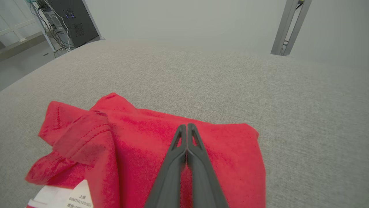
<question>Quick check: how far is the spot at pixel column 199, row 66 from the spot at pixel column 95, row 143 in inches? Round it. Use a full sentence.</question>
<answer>Going straight from the spot at pixel column 199, row 66 to the spot at pixel column 95, row 143 covers 9 inches.</answer>
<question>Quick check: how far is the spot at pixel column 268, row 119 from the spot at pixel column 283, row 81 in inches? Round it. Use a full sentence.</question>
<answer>Going straight from the spot at pixel column 268, row 119 to the spot at pixel column 283, row 81 covers 4 inches.</answer>
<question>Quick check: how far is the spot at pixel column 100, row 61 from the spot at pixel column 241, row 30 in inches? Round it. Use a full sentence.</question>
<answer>Going straight from the spot at pixel column 100, row 61 to the spot at pixel column 241, row 30 covers 20 inches.</answer>
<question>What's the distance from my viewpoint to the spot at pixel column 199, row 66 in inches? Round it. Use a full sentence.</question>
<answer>The range from the camera to the spot at pixel column 199, row 66 is 11 inches.</answer>
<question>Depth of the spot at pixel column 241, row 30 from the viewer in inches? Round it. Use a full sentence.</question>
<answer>In this image, the depth of the spot at pixel column 241, row 30 is roughly 21 inches.</answer>
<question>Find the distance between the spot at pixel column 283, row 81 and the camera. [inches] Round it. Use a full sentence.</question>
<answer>The z-distance from the camera to the spot at pixel column 283, row 81 is 9 inches.</answer>
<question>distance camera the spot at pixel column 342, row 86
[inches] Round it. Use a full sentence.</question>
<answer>The distance from the camera to the spot at pixel column 342, row 86 comes out to 8 inches.</answer>
